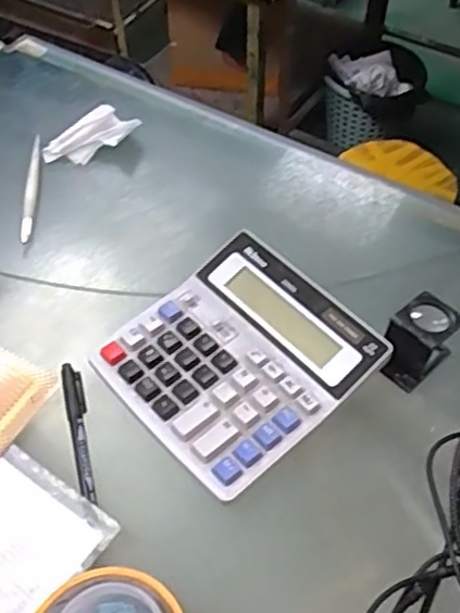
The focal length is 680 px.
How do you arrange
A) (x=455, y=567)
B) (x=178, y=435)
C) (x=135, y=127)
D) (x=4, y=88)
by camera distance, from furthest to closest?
(x=4, y=88) > (x=135, y=127) > (x=178, y=435) > (x=455, y=567)

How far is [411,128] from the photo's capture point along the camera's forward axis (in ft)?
5.69

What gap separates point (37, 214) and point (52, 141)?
94 millimetres

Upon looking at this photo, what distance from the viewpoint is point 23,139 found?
0.70 meters

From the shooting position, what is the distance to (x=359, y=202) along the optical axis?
2.082 ft

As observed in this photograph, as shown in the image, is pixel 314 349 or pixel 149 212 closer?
pixel 314 349

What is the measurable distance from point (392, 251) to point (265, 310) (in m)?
0.15

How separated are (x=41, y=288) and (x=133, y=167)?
15.8 centimetres

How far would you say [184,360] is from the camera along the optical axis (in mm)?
495

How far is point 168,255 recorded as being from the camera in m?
0.60

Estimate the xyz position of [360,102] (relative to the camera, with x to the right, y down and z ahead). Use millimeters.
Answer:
(318, -494, 1684)

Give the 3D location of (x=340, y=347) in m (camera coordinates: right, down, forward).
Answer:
(0.080, 0.029, 0.489)

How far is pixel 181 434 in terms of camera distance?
0.46 meters

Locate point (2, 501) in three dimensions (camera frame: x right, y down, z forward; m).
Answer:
(-0.151, 0.130, 0.455)

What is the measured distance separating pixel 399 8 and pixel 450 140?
798 millimetres

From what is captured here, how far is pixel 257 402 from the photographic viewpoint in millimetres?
471

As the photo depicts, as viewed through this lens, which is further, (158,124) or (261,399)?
(158,124)

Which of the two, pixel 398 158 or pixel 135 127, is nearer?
pixel 135 127

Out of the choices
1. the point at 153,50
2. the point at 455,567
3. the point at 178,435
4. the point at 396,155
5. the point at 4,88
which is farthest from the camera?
the point at 153,50

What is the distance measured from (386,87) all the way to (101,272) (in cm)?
133.7

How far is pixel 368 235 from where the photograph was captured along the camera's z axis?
612 mm

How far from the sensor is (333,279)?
581 mm

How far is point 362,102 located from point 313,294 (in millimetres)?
1291
